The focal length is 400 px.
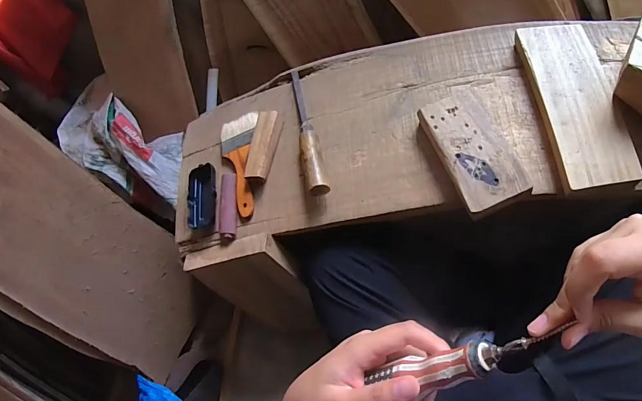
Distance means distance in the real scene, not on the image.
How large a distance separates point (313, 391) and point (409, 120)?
0.43 m

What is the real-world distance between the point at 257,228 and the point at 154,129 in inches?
18.55

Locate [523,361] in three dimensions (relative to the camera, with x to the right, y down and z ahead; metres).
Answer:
(0.288, 0.227, 0.486)

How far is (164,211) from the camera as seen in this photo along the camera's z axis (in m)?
1.01

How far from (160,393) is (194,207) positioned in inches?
19.69

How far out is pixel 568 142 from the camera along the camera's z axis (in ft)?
1.50

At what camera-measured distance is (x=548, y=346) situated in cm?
46.2

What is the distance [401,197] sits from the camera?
0.55 meters

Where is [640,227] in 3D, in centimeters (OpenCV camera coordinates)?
(17.6, 0.8, 17.1)

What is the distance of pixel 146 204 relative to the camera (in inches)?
39.62

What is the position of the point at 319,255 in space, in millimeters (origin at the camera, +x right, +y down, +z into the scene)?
(-2, 84, 609)

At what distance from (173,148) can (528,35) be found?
30.88 inches

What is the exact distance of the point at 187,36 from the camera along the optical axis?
34.05 inches

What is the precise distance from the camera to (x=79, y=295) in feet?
2.59

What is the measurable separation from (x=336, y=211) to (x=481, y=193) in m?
0.21

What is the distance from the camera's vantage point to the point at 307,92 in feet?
2.21

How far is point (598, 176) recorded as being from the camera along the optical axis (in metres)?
0.43
